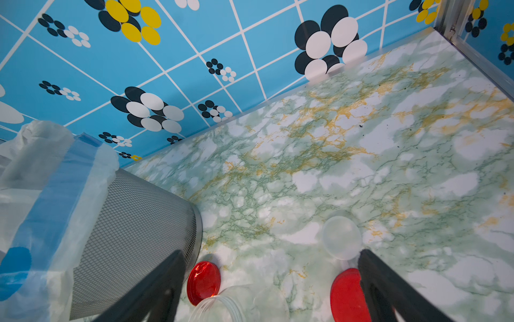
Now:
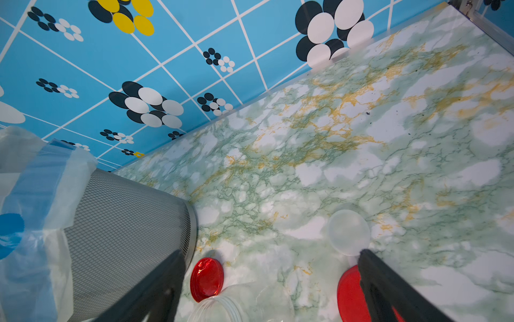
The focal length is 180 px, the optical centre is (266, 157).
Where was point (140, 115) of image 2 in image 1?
[141, 119]
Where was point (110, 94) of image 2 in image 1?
[112, 98]
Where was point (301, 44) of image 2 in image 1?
[299, 58]
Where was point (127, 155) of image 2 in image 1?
[124, 158]
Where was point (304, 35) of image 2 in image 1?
[303, 50]
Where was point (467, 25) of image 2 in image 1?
[450, 49]
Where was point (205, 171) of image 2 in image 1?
[204, 176]
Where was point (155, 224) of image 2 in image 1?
[155, 227]
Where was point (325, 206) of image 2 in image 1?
[319, 212]
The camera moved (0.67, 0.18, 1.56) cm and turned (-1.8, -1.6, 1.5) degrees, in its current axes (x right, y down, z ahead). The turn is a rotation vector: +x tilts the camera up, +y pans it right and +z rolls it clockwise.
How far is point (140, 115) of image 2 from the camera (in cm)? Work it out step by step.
In image 1: (141, 119)
Lens distortion: small
Corrected for the turn = (141, 119) rotated by (1.8, 1.6, -1.5) degrees = (146, 117)
Disparity in x = 146 - 140 = 6 px, too small to triangulate
Depth ≈ 52.9 cm
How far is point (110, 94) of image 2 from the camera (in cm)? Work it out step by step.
In image 1: (112, 98)
Lens distortion: small
Corrected for the turn = (112, 98) rotated by (1.8, 1.6, -1.5) degrees = (117, 97)
Disparity in x = 117 - 110 = 7 px, too small to triangulate
Depth ≈ 47.0 cm
